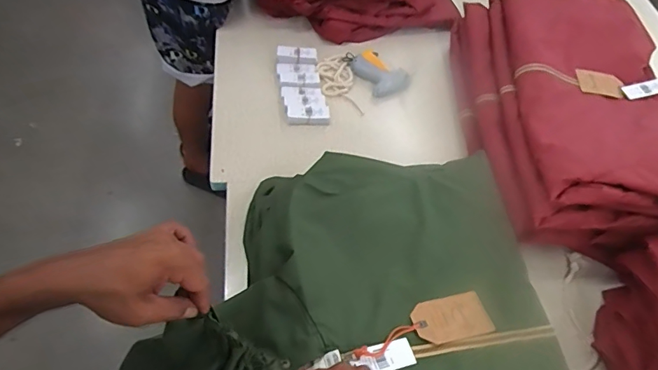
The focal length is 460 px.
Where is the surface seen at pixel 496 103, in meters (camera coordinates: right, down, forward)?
(0.318, -0.155, 0.873)

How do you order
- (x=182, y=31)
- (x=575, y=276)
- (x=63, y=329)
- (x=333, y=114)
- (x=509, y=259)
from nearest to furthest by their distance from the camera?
(x=509, y=259)
(x=575, y=276)
(x=333, y=114)
(x=182, y=31)
(x=63, y=329)

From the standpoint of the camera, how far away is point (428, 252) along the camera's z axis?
640 millimetres

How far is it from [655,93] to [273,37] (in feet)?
2.527

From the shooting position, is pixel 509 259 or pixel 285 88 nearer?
pixel 509 259

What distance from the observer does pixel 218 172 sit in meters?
0.818

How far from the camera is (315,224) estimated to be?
620 mm

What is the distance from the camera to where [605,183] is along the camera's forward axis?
0.676m

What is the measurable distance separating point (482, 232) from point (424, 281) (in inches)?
4.35

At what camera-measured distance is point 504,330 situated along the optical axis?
0.579 metres

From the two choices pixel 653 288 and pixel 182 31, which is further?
pixel 182 31

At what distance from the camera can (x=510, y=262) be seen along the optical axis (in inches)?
24.89

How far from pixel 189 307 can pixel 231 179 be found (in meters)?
0.400

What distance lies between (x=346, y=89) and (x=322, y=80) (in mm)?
53

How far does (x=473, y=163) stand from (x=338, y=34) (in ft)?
1.576

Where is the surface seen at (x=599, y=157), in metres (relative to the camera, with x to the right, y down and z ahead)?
(0.418, -0.043, 0.711)

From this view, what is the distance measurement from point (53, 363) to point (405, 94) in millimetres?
1216

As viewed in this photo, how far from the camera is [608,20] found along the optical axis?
3.044ft

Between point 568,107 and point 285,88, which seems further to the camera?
point 285,88

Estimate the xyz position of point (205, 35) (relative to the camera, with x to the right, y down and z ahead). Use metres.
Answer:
(-0.273, -0.330, 1.015)

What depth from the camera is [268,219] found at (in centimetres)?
67.4

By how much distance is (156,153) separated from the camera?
6.202 ft

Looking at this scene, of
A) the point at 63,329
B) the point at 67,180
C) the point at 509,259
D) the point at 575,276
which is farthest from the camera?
the point at 67,180
